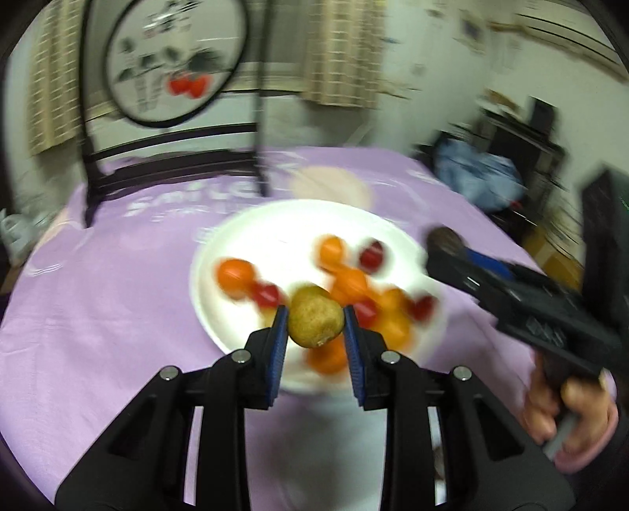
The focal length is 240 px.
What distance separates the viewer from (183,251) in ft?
0.89

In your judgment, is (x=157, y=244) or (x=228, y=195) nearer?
(x=157, y=244)

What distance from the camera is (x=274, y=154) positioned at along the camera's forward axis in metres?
0.53

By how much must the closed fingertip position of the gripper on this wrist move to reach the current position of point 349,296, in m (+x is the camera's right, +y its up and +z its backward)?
(0.030, -0.005, -0.074)

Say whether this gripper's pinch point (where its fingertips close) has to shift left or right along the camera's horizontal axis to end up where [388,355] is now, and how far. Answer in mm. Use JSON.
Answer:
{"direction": "right", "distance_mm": 26}

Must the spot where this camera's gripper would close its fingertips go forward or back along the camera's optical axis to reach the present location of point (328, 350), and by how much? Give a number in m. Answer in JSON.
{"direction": "forward", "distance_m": 0.030}

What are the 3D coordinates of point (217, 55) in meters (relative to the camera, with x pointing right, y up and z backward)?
(-0.145, 0.290, -0.252)

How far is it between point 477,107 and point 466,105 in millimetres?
138

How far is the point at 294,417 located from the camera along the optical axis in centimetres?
15.4

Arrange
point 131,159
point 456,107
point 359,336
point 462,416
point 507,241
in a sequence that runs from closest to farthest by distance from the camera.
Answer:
1. point 462,416
2. point 359,336
3. point 507,241
4. point 131,159
5. point 456,107

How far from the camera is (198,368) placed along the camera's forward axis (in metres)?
0.17

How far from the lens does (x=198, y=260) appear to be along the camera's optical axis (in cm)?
22.0

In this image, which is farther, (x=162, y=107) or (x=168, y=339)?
(x=162, y=107)

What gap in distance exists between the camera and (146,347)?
0.17m

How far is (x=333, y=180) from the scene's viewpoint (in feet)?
1.46

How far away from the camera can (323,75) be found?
713 mm

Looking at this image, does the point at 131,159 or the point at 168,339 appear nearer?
the point at 168,339

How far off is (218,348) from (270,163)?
1.337 ft

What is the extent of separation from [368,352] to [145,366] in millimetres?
197

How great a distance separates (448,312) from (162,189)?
1.609 feet

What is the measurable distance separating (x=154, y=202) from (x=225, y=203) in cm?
13.6

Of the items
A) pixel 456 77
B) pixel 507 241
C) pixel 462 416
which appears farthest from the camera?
pixel 456 77

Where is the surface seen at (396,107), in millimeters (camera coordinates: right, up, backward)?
(436, 758, -1073)

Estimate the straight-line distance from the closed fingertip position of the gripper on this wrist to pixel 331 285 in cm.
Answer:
8.7

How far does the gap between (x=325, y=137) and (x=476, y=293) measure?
112.6cm

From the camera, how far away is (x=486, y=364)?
0.19 metres

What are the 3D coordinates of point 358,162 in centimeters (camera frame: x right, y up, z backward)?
(10.3, 20.4, -53.1)
